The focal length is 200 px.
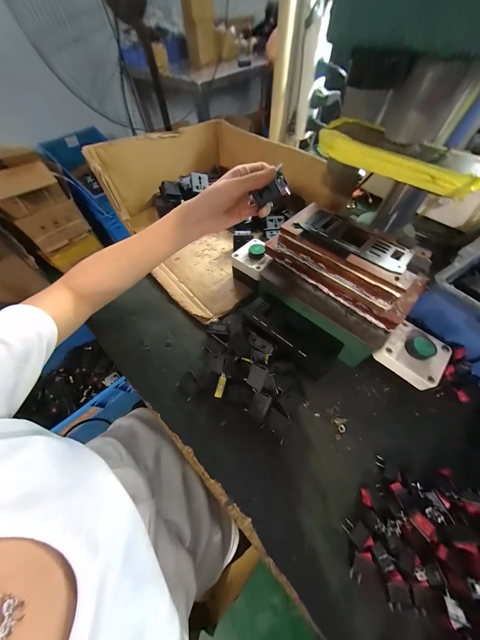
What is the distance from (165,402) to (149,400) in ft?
0.077

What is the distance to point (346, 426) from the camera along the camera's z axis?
0.266m

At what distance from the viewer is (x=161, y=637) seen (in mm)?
165

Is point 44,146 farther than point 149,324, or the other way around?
point 44,146

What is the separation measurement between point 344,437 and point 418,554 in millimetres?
104

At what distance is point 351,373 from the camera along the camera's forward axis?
0.981 ft

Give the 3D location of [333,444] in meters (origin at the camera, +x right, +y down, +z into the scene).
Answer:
(0.118, 0.156, 0.257)

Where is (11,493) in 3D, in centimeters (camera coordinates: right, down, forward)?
(-17.7, 13.5, 15.9)

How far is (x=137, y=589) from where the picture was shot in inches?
6.60

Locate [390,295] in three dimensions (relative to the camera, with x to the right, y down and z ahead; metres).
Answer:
(0.180, -0.029, 0.245)

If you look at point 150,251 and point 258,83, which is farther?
point 258,83

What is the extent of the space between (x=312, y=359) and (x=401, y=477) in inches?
6.11

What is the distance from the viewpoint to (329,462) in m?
0.247

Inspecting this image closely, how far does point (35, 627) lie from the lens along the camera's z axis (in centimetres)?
12.8

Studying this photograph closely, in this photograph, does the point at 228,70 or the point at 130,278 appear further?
the point at 228,70

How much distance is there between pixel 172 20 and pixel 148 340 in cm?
145.9

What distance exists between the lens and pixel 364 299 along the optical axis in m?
0.270

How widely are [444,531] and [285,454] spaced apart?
0.513 feet

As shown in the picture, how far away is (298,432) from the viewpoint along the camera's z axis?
0.879 ft

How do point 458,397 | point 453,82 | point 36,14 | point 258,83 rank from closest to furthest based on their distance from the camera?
point 453,82, point 458,397, point 36,14, point 258,83

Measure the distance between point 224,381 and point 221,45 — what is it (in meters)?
1.701

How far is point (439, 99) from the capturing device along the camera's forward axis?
161 millimetres

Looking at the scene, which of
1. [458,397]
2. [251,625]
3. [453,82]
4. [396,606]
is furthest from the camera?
[251,625]
